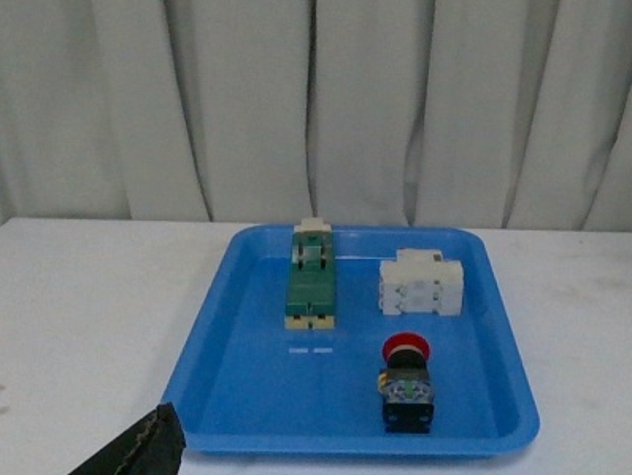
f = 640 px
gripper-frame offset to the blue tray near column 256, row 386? Left 100 mm, then down 258 mm, then forward 320 mm
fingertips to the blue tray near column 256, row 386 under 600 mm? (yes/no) Yes
